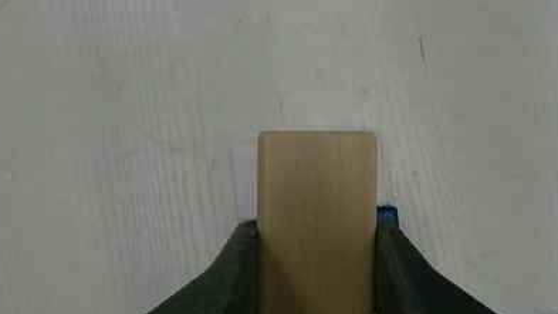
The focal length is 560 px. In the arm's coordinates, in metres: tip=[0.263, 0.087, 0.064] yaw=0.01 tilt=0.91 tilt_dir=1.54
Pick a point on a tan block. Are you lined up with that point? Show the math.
Tan block: at (318, 233)
Going straight down, the gripper lands at: (324, 223)
Error right in the picture ≈ -0.002 m
Error up in the picture ≈ -0.001 m
Picture right, in the arm's axes = (cos(yaw), sin(yaw)) = (cos(0.01), sin(0.01)) = (1.000, 0.010)
Picture up, in the arm's axes = (-sin(yaw), cos(yaw)) = (-0.010, 1.000)
Move = error right × picture right + error up × picture up = -0.002 × (1.000, 0.010) + (-0.001) × (-0.010, 1.000) = (-0.002, -0.001) m
Target = tip + move = (0.263, 0.087) + (-0.002, -0.001) = (0.261, 0.086) m
Distance to move = √((-0.002)² + (-0.001)²) = 0.002 m
Lined up (within 0.02 m)? 0.002 < 0.02, so yes
